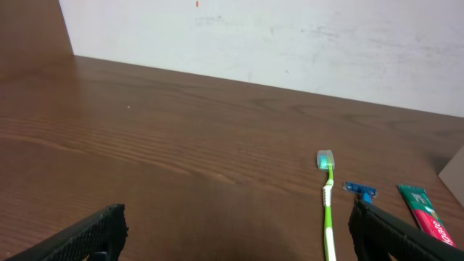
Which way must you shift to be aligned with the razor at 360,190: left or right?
Right
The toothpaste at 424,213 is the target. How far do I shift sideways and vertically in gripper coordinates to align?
Right: 0.234 meters / down: 0.144 meters
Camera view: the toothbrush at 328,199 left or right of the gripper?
Right
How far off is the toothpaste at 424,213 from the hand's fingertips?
~0.309 meters
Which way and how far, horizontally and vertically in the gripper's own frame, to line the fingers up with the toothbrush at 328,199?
Right: 0.120 meters / down: 0.138 meters
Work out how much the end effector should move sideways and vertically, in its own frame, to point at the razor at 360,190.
Right: 0.175 meters / down: 0.143 meters
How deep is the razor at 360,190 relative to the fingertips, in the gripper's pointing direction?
~0.183 meters
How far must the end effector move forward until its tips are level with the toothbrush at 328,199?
~0.159 meters
